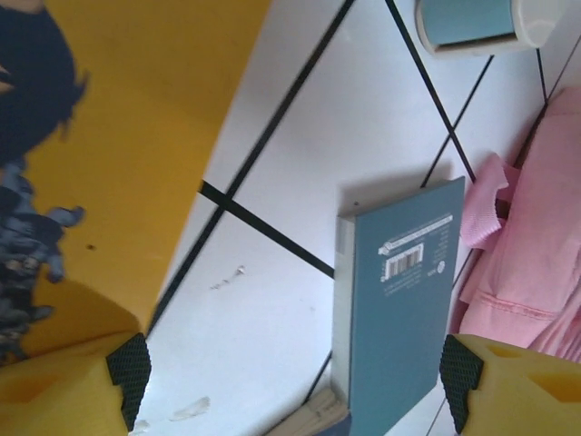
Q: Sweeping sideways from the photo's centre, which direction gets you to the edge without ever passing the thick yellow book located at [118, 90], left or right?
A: Right
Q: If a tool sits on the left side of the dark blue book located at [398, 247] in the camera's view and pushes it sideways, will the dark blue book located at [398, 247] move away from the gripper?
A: Yes
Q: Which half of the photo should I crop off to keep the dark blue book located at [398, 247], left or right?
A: Left
